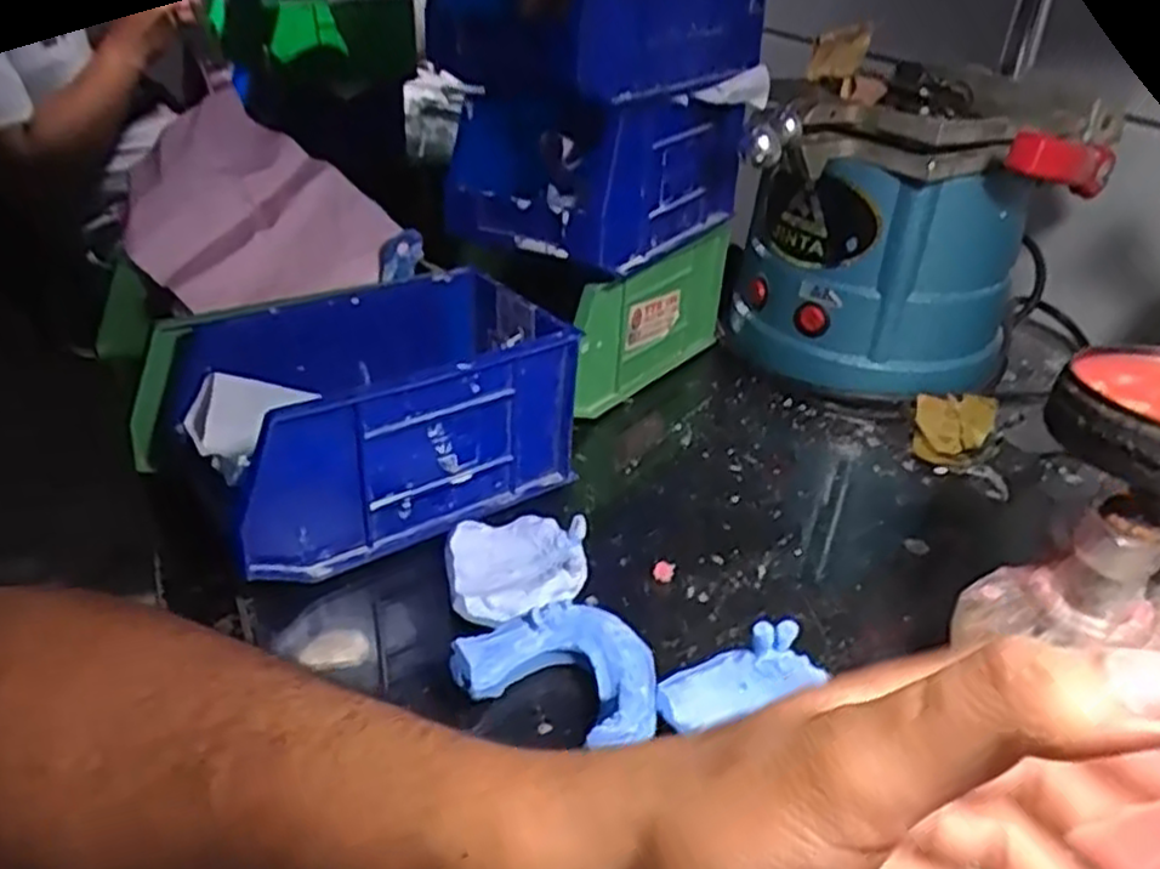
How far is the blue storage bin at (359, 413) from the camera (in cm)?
41.5
